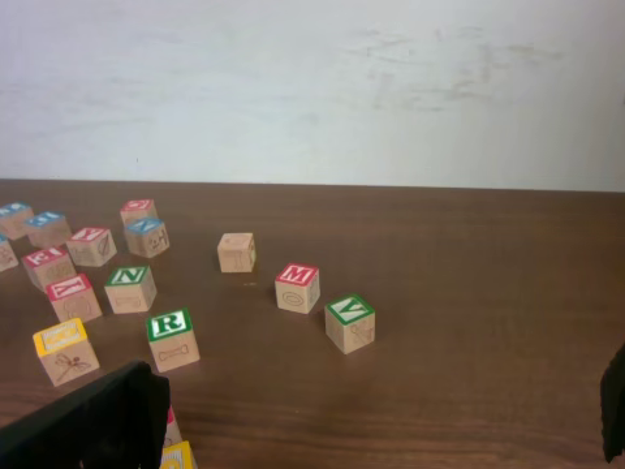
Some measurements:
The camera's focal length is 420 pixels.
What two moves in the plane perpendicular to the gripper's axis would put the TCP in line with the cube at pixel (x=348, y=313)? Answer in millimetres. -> 14 mm to the left; 123 mm down
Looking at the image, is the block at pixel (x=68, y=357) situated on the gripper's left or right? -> left
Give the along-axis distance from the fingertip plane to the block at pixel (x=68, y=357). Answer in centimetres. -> 16.5 cm
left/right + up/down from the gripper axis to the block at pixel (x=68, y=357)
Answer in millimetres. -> 215 mm to the left; 137 mm down
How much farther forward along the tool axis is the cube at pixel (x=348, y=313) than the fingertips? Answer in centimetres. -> 20.3 cm
